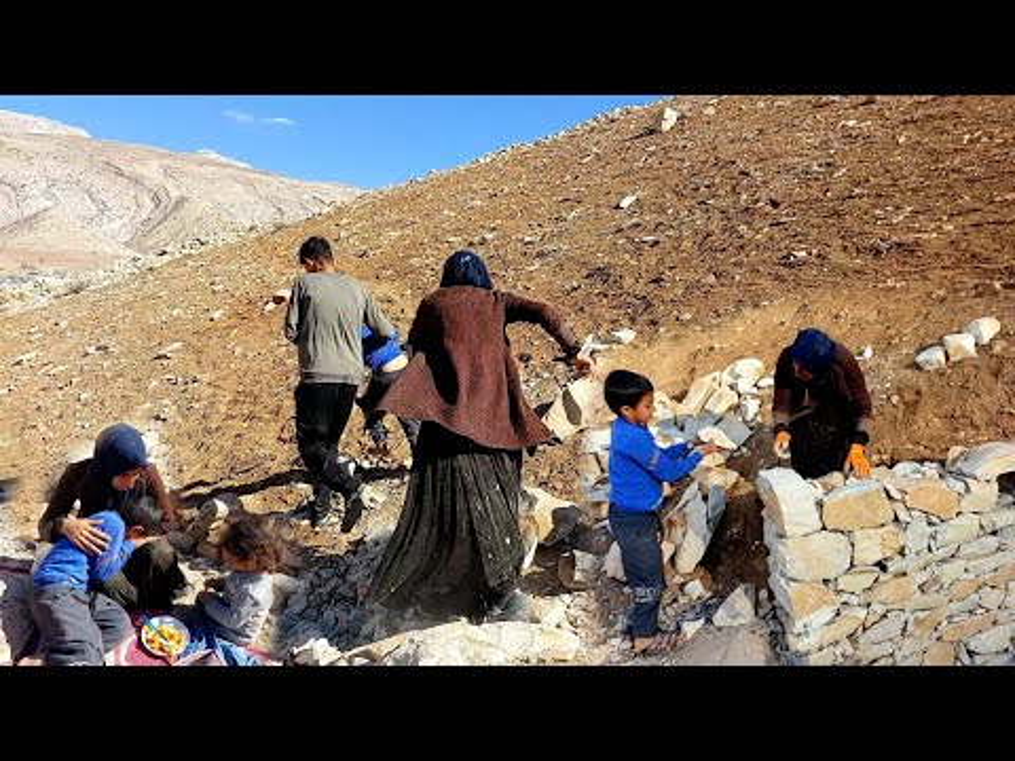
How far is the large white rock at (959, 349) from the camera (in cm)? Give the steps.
Edges: (942, 347), (975, 339)
Actual size ≈ 17.6 cm
Apparent size = sqrt((975 - 942)^2 + (347 - 339)^2) = 34 px
Focal length ≈ 820 px
Depth = focal length * actual size / apparent size = 820 * 17.6 / 34 = 424.5 cm
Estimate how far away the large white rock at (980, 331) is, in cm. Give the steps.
Edges: (998, 320), (975, 343)
Actual size ≈ 17.6 cm
Apparent size = sqrt((998 - 975)^2 + (343 - 320)^2) = 33 px
Depth = focal length * actual size / apparent size = 820 * 17.6 / 33 = 437.3 cm
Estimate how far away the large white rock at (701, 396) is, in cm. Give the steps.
Edges: (715, 372), (682, 414)
Actual size ≈ 33.7 cm
Apparent size = sqrt((715 - 682)^2 + (414 - 372)^2) = 53 px
Depth = focal length * actual size / apparent size = 820 * 33.7 / 53 = 521.4 cm
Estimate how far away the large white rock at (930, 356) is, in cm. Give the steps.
Edges: (913, 358), (946, 358)
Actual size ≈ 17.5 cm
Apparent size = 946 - 913 = 33 px
Depth = focal length * actual size / apparent size = 820 * 17.5 / 33 = 434.8 cm
